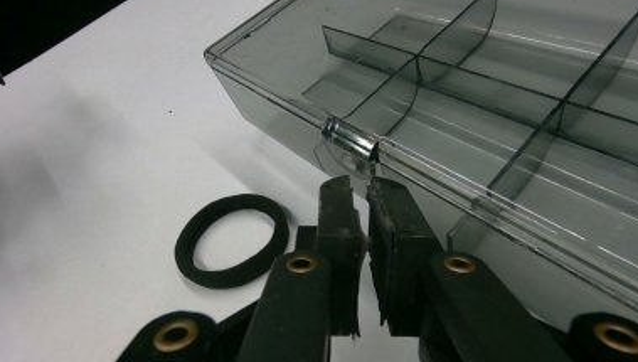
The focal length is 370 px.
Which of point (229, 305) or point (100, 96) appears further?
point (100, 96)

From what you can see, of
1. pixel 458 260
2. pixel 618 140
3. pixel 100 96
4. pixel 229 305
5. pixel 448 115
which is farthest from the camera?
pixel 100 96

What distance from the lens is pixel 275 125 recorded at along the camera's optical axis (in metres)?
0.15

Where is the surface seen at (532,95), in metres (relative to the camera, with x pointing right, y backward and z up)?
(0.075, -0.126, 0.030)

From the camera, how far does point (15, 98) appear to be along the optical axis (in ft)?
1.05

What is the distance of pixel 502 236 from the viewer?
0.227ft

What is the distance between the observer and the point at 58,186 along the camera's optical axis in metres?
0.22

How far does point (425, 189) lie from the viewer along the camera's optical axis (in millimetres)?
81

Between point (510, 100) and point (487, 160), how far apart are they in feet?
0.08

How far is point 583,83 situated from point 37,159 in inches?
12.02

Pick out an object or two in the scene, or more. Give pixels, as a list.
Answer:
- small clear latch [349, 143]

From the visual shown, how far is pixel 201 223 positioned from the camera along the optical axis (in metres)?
0.16

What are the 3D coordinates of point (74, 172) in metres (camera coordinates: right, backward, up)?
(-0.148, -0.225, 0.005)

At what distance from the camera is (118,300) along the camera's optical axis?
0.16 metres

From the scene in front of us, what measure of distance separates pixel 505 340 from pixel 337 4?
0.18 m

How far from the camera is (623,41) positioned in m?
0.13

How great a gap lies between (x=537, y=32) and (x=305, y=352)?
186 millimetres
